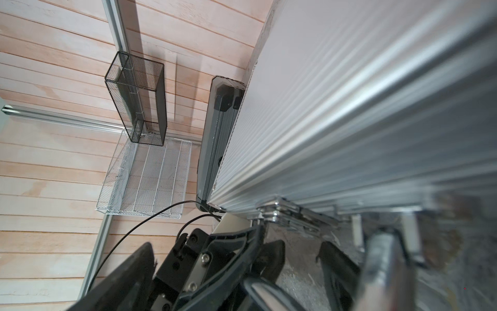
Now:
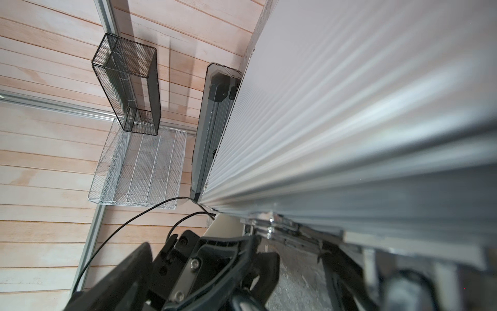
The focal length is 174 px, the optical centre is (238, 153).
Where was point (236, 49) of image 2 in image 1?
[239, 63]
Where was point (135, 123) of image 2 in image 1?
[142, 134]
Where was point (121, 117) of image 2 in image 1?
[129, 129]
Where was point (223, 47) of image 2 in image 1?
[226, 61]
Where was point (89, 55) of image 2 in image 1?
[102, 71]
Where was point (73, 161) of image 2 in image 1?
[82, 172]
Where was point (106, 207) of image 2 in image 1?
[113, 217]
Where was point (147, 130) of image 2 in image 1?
[154, 141]
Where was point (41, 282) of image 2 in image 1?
[48, 293]
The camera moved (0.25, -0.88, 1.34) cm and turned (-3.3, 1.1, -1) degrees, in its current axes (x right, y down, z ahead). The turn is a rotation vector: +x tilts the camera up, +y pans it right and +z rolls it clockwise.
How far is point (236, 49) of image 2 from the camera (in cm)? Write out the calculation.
In image 1: (239, 63)
Lens distortion: small, but non-square pixels can throw off triangulation
Estimated depth ≈ 54.4 cm
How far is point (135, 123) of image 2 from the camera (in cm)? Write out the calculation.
In image 1: (142, 134)
Lens distortion: small
Corrected for the turn = (142, 134) rotated by (3.3, -1.1, 1) degrees = (137, 122)
Disparity in x = 137 - 135 = 2 px, too small to triangulate
Estimated depth ≈ 72.7 cm
